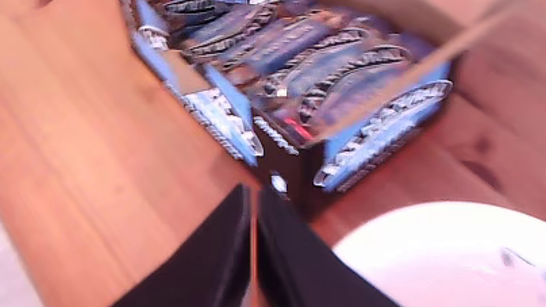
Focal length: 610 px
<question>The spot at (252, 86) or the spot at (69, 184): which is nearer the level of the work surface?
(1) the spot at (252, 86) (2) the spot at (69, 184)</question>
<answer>(2)</answer>
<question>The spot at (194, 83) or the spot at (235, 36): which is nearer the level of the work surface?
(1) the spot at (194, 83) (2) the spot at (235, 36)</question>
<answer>(2)</answer>
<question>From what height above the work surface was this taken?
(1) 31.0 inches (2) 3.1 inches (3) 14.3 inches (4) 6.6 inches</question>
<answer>(3)</answer>
